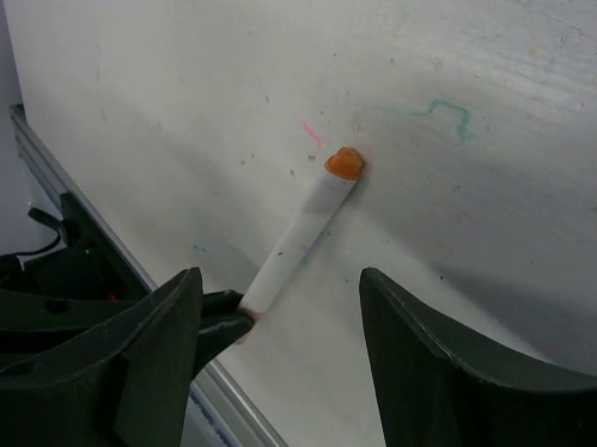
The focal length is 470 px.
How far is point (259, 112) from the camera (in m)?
0.21
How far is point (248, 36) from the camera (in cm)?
19.8
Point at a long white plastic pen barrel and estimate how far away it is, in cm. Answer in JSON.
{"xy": [342, 171], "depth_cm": 16.9}
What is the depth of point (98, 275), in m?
0.42
